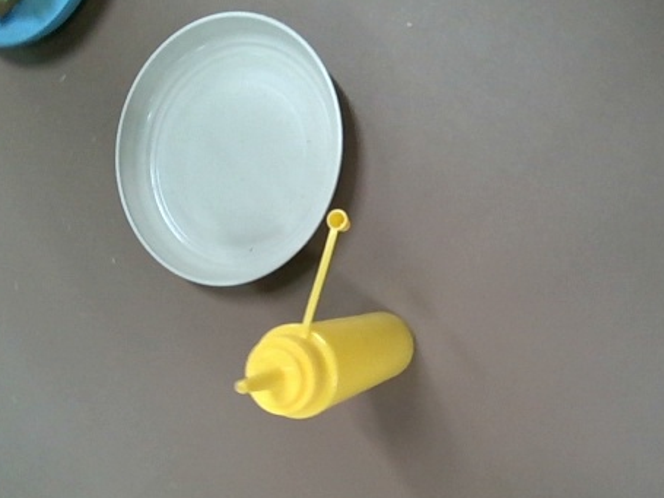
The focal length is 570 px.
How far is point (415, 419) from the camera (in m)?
0.397
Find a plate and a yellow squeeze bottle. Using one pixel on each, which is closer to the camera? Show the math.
Plate: at (229, 146), depth ≈ 43.5 cm
Yellow squeeze bottle: at (307, 365), depth ≈ 27.1 cm
Depths: 27.1 < 43.5
Closer: yellow squeeze bottle
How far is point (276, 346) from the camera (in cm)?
27.5
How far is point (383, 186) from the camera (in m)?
0.397
